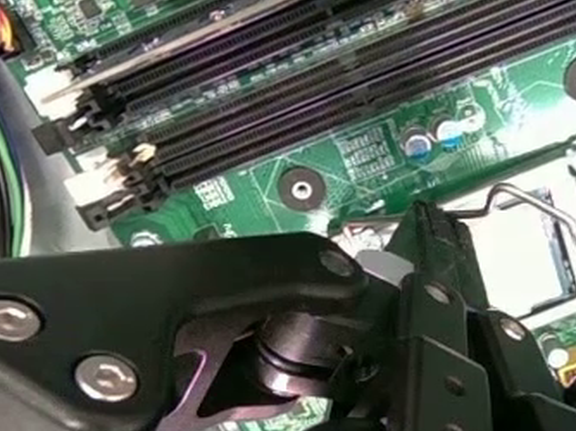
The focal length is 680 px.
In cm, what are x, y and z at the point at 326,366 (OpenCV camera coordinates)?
(0.6, 2.5, 11.2)

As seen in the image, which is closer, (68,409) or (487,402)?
(68,409)

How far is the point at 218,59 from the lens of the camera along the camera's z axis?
15.8 cm

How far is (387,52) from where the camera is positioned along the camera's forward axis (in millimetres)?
155

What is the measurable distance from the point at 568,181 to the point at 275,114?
2.92 inches

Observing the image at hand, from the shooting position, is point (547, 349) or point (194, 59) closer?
point (194, 59)

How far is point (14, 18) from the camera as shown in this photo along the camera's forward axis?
15.8 cm

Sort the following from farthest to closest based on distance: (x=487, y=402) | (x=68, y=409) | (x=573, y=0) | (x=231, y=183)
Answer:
(x=231, y=183)
(x=573, y=0)
(x=487, y=402)
(x=68, y=409)

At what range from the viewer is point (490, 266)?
17.4 centimetres

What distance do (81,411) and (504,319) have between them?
0.082 metres

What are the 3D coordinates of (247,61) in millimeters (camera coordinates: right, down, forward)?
(-8, -34, 157)

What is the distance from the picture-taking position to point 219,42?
6.07 inches

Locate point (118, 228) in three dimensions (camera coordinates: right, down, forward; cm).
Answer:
(-4.2, 0.4, 18.1)

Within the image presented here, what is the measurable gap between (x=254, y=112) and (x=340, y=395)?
0.252ft

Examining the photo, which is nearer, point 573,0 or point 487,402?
point 487,402

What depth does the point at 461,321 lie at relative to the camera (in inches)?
4.42

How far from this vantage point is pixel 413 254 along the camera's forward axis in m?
0.141

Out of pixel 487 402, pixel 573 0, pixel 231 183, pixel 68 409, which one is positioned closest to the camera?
pixel 68 409

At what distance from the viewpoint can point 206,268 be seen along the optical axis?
0.098m

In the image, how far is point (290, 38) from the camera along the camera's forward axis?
154mm

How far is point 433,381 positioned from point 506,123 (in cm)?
9.5

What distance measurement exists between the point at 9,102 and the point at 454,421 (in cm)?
13.9

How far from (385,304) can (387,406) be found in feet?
0.101
